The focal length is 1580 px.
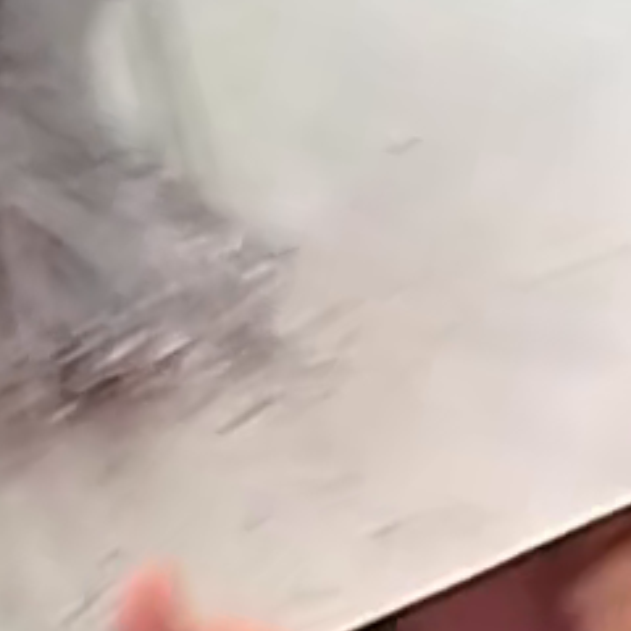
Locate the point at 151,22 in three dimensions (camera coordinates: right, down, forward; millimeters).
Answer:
(-49, -88, 468)

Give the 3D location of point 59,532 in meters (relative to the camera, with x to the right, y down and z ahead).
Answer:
(-0.068, 0.057, 0.416)

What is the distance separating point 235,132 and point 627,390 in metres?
0.131

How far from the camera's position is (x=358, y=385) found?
430 millimetres

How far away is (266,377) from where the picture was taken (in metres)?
0.427

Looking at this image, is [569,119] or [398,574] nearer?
[398,574]

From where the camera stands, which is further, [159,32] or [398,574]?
[159,32]

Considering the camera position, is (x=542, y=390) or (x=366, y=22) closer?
(x=542, y=390)

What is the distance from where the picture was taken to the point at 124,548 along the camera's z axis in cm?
41.4

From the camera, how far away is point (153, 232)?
417 mm

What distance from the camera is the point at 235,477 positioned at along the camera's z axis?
42.2 cm

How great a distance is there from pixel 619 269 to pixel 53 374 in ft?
0.521

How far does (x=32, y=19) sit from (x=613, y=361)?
187 millimetres

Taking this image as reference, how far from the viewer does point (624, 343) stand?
43.8 cm

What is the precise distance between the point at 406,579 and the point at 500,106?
0.141 metres

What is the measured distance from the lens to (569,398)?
0.433 metres

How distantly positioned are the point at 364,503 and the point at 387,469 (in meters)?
0.011

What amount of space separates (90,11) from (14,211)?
79 mm

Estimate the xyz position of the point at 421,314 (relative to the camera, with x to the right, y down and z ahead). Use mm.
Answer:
(29, -1, 435)

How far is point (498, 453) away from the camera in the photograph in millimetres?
427

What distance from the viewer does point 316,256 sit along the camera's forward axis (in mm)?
435
